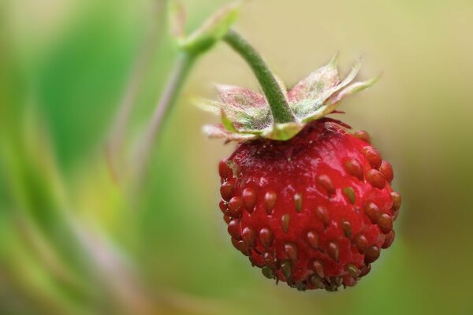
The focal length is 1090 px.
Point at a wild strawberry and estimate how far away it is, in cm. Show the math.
Pixel: (305, 186)
Edge pixels: (256, 93), (343, 285)
Apparent span = √((343 - 256)² + (285 - 93)²) = 211 px
Physical span ≈ 1.4 cm
Distance = focal length × physical span / apparent span = 1090 × 1.4 / 211 = 7.2 cm
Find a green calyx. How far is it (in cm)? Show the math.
Pixel: (298, 100)
Edge pixels: (203, 128), (377, 78)
Apparent span = √((377 - 203)² + (128 - 78)²) = 181 px
Physical span ≈ 1.2 cm
Distance = focal length × physical span / apparent span = 1090 × 1.2 / 181 = 7.2 cm
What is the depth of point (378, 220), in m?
0.072
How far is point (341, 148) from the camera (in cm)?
7.2
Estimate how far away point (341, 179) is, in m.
0.072
